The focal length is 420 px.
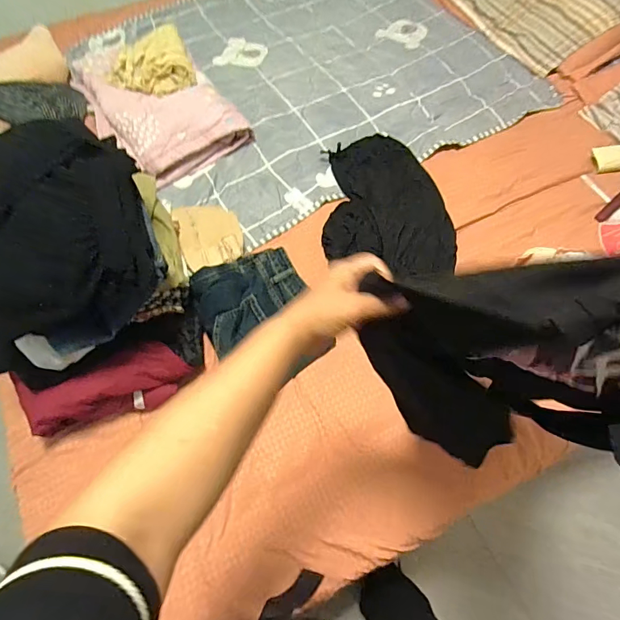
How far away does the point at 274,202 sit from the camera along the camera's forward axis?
1058mm

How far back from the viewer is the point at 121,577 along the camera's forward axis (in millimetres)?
234

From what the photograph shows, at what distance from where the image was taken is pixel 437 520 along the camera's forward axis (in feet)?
2.513

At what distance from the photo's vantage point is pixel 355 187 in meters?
1.088

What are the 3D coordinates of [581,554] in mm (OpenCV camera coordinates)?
(762, 686, 1168)

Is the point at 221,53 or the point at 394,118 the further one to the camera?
the point at 221,53

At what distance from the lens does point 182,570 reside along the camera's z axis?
2.316ft

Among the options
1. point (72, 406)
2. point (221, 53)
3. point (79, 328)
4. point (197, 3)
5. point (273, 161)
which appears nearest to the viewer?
point (79, 328)

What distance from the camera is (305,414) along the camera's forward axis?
0.832 meters

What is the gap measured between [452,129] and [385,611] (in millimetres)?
1302

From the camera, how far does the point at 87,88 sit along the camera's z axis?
109.7cm

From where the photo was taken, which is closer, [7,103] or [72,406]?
[72,406]

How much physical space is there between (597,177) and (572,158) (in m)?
0.087

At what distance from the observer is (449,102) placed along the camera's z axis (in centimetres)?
124.6

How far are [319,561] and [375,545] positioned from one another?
0.338 ft

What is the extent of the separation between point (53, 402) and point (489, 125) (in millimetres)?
1283

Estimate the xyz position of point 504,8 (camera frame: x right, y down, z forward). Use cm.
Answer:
(65.9, -102.1, 141.2)

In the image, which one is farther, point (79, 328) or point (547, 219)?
point (547, 219)

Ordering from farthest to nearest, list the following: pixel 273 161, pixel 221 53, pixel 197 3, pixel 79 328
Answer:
1. pixel 197 3
2. pixel 221 53
3. pixel 273 161
4. pixel 79 328

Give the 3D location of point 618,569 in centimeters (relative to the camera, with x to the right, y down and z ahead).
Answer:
(84.7, 71.1, 114.3)

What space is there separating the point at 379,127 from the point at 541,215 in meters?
0.496

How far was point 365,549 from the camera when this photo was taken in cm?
73.4

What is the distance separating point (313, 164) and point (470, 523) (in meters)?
1.097
